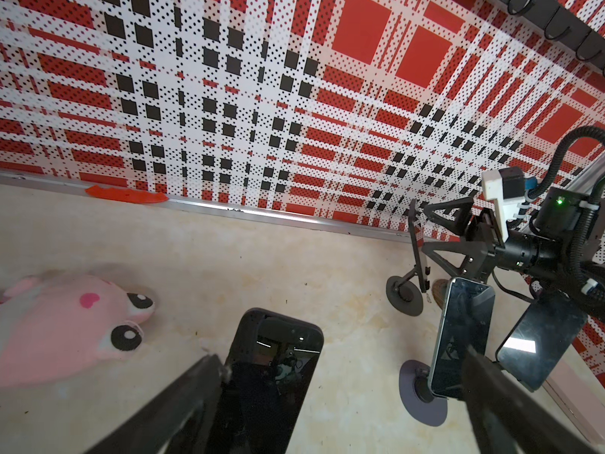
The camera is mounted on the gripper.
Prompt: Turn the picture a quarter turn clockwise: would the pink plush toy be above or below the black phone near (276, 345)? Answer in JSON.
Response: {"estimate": "above"}

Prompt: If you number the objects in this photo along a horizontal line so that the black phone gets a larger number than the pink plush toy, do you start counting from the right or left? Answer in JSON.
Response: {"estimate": "left"}

